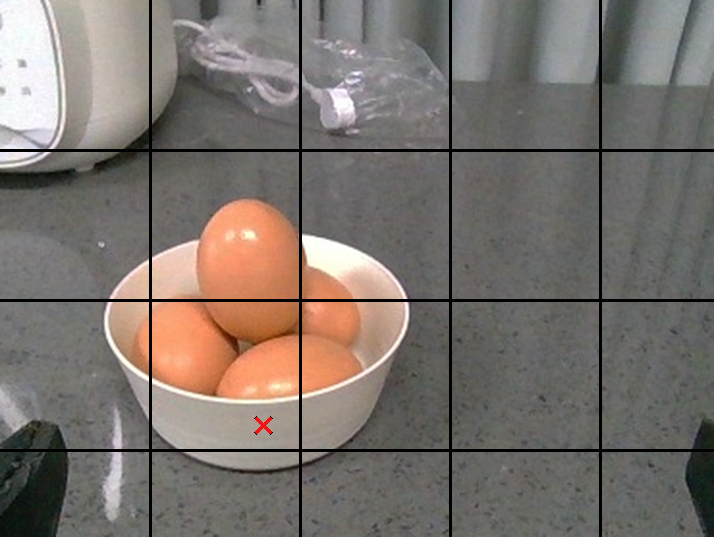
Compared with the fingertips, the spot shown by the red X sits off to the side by 0.8 inches to the left.
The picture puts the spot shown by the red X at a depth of 10.4 inches.
